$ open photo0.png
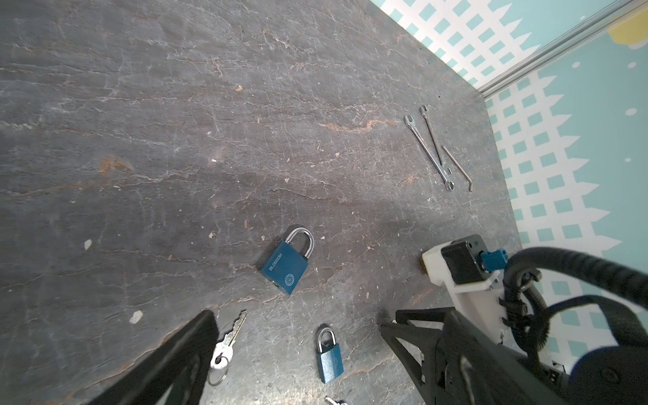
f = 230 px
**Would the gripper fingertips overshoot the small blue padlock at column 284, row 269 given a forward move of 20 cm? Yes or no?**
Yes

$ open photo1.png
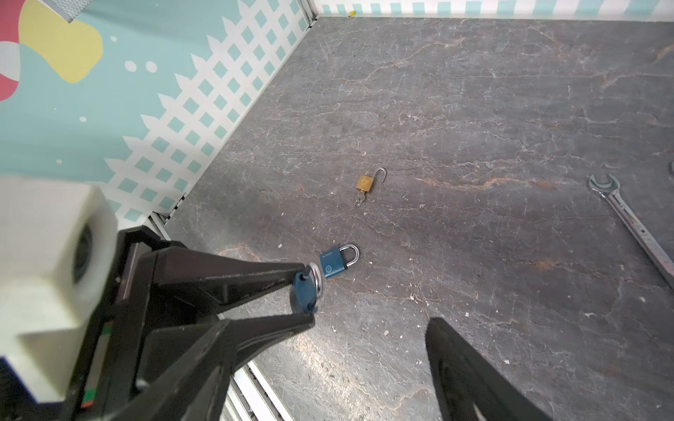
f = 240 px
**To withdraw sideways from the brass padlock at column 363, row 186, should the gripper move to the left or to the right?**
Left

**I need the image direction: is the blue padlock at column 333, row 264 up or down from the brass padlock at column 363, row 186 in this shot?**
Down

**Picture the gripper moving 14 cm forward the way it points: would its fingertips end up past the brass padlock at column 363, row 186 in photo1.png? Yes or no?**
No

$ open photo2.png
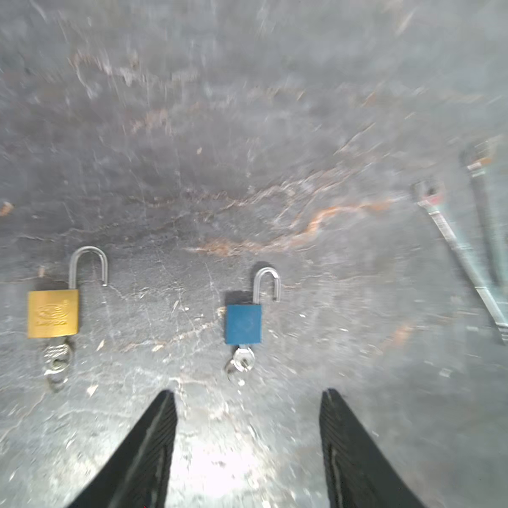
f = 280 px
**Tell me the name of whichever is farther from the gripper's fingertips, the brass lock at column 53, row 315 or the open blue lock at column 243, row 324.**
The brass lock

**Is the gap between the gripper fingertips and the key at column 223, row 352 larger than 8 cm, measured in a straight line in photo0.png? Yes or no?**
Yes

